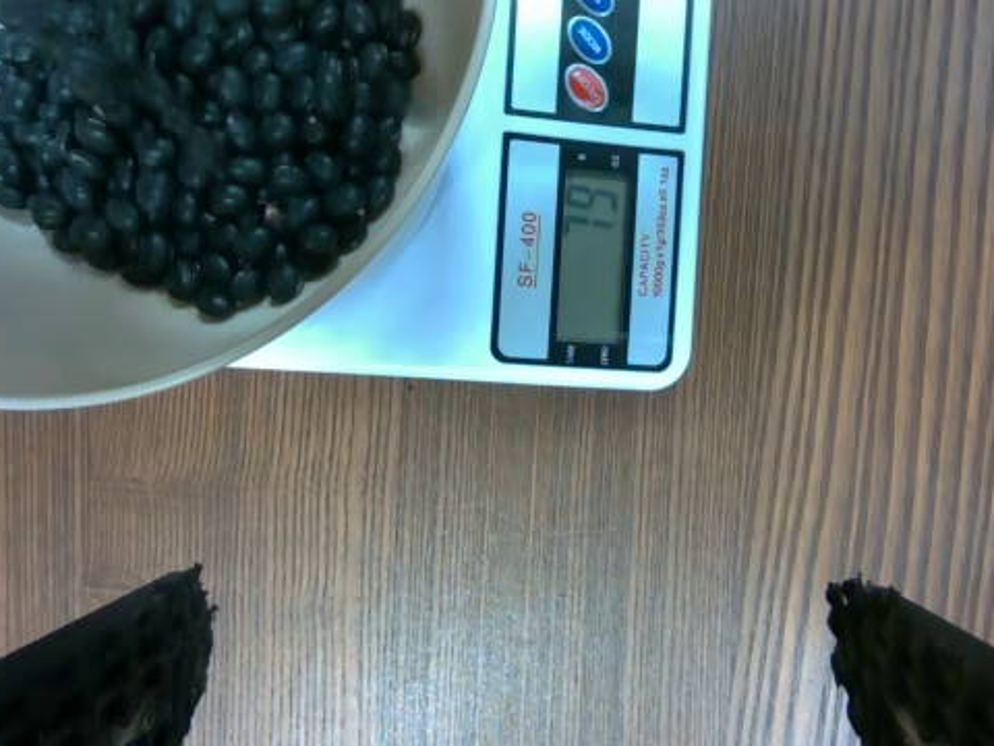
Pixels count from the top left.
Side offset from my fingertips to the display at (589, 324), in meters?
right 0.016 m
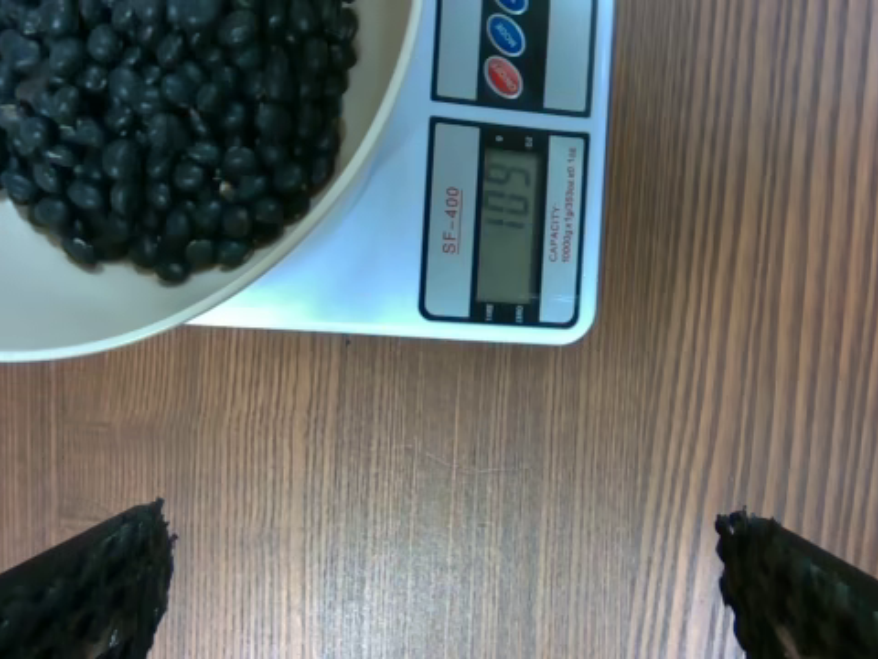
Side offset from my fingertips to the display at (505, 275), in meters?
right 0.016 m
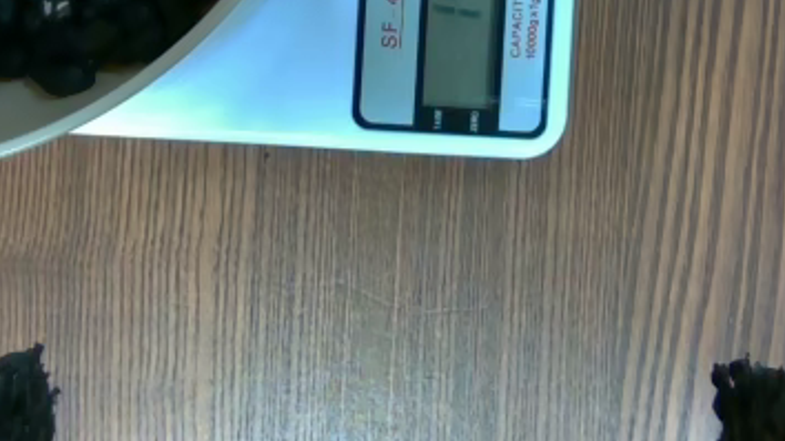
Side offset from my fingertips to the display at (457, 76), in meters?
right 0.016 m
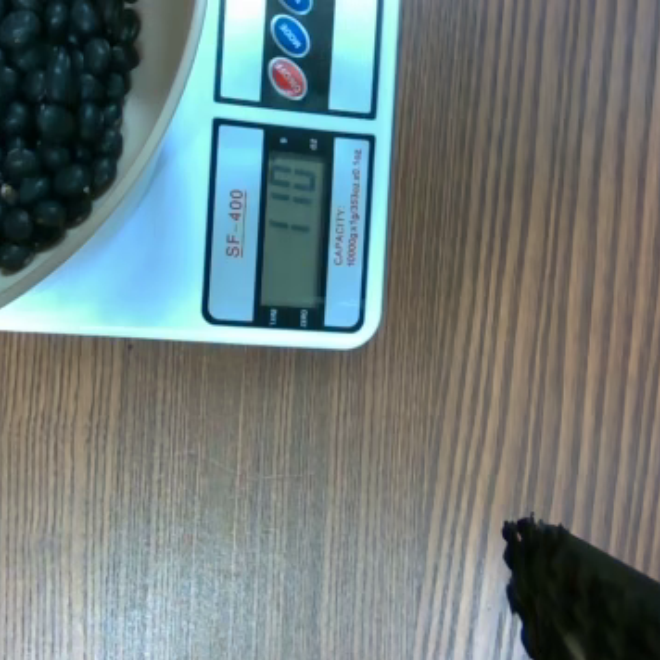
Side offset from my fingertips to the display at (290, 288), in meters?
right 0.016 m
